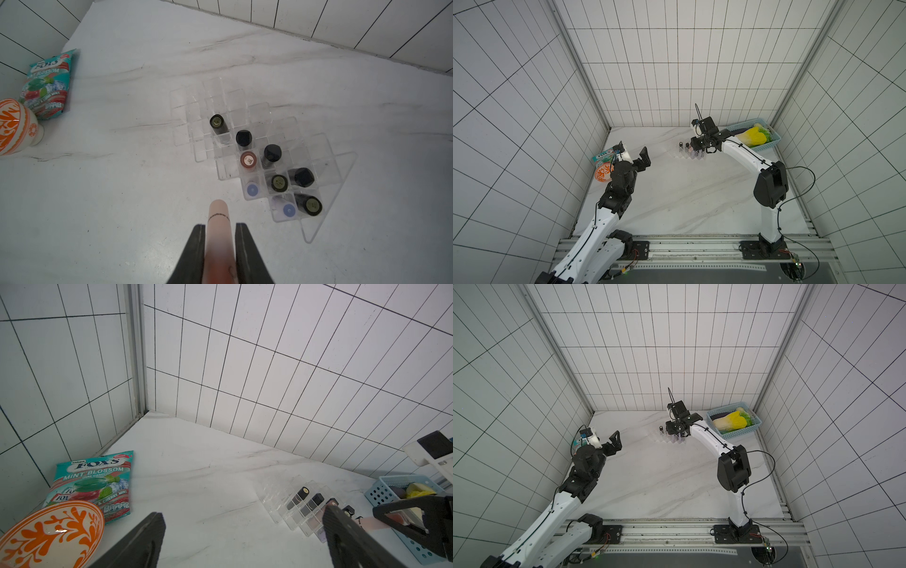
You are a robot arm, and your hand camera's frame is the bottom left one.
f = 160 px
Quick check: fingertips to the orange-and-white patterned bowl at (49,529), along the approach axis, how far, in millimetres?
around 92 mm
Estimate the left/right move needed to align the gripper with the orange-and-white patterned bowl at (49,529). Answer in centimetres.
28.9 cm to the left
